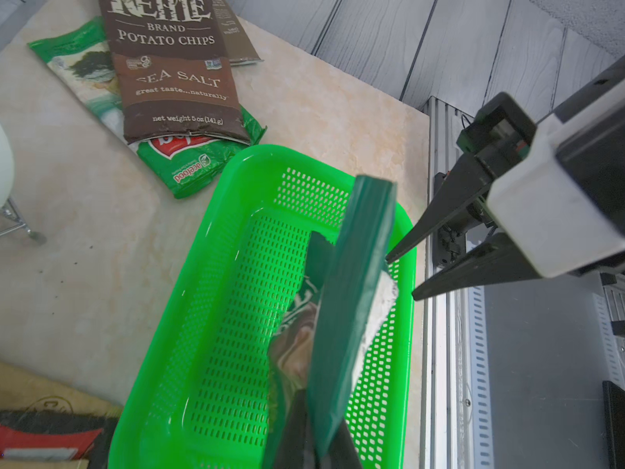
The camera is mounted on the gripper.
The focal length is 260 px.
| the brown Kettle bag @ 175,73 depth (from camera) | 39 centimetres |
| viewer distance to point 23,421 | 23 centimetres |
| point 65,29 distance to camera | 39 centimetres |
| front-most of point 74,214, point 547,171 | Point 547,171 |
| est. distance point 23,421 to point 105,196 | 23 centimetres |
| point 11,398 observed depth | 23 centimetres |
